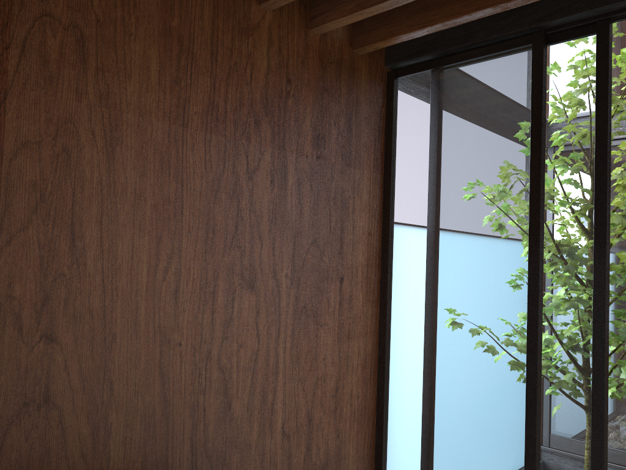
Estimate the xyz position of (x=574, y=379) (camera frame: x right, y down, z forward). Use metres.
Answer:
(0.96, 0.54, 2.06)

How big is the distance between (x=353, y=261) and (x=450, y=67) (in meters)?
0.99

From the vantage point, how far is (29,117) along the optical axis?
58.2 inches

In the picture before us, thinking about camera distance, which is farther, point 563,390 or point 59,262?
point 563,390

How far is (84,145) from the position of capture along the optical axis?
1.59m

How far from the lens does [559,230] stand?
2134 millimetres

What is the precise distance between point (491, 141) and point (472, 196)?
0.24 m

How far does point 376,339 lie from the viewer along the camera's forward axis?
261 cm

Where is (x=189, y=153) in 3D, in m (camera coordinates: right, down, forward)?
(-0.45, -0.29, 1.85)

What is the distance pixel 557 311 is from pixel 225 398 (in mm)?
1310

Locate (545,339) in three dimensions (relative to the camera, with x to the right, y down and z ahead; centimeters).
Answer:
(89, 40, 214)

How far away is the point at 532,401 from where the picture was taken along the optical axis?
2.10 m

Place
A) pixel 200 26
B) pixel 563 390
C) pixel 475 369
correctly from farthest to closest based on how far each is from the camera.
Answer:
1. pixel 475 369
2. pixel 563 390
3. pixel 200 26

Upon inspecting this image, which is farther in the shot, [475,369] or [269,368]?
[475,369]

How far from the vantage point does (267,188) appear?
211 cm

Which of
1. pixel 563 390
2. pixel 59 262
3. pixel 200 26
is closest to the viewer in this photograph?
pixel 59 262

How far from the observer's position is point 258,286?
2.07 m

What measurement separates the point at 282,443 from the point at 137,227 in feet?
3.46

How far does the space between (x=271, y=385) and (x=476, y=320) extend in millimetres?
901

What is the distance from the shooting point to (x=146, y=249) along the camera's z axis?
173cm

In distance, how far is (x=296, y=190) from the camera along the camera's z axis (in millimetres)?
2223

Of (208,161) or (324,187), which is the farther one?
(324,187)

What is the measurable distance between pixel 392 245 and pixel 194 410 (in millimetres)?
1221
